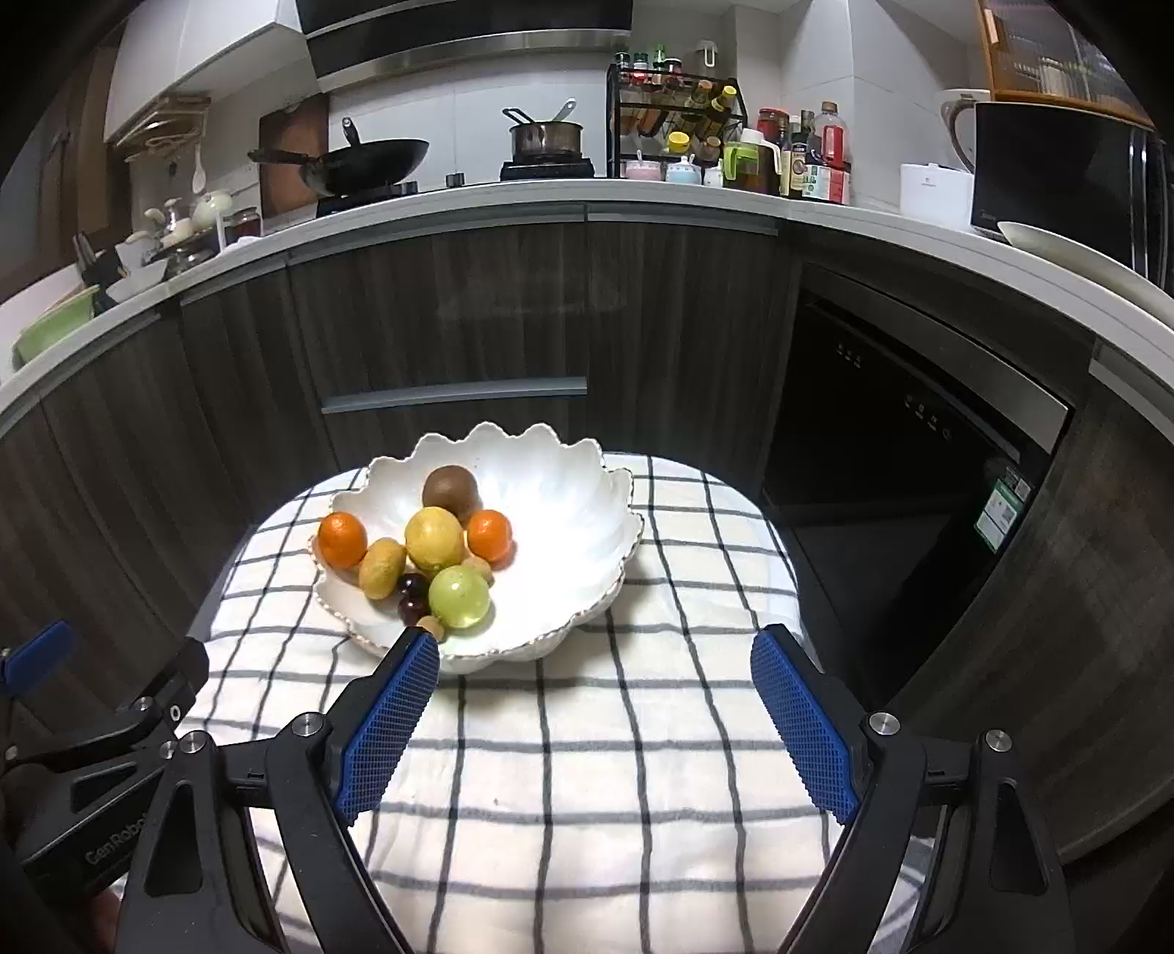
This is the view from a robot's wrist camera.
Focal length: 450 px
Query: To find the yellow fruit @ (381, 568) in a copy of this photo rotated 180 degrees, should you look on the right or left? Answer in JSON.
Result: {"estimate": "right"}
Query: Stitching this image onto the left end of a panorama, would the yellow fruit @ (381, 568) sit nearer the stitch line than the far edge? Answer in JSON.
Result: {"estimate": "no"}
